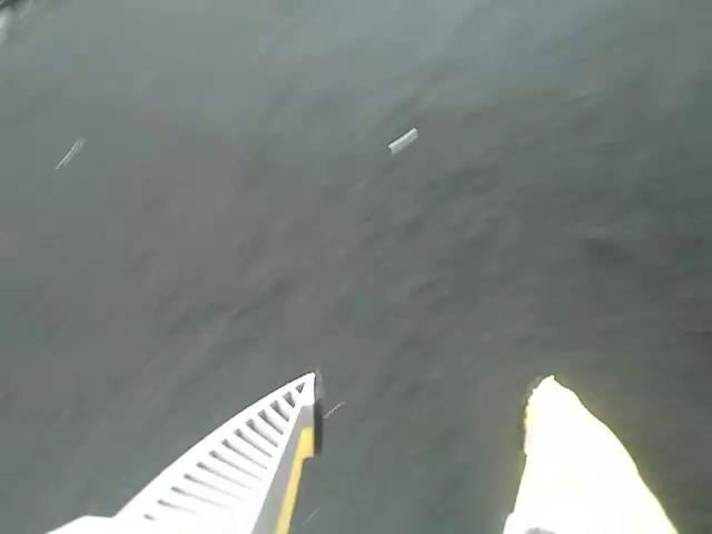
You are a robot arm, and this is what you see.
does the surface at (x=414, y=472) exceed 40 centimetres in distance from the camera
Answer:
nope
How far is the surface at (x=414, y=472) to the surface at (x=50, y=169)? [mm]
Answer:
241 millimetres
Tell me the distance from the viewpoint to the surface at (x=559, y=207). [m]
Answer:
0.212 metres
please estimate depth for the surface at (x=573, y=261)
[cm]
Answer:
19.9 centimetres
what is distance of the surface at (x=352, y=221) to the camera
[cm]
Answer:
22.6 centimetres
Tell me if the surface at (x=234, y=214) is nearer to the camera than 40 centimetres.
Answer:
yep
